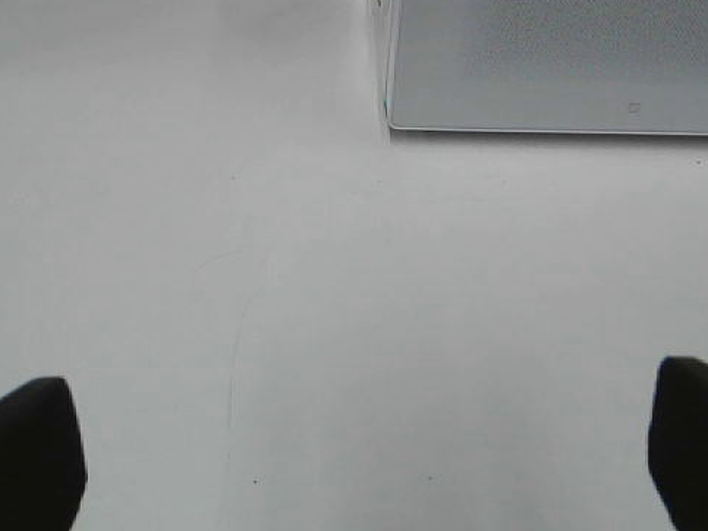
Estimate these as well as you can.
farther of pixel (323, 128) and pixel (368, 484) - Pixel (323, 128).
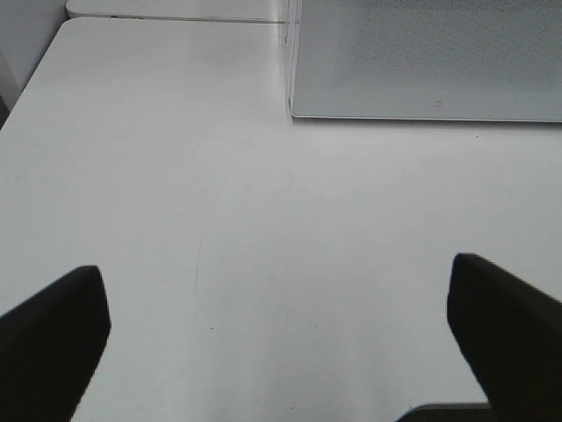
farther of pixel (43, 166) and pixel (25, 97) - Pixel (25, 97).
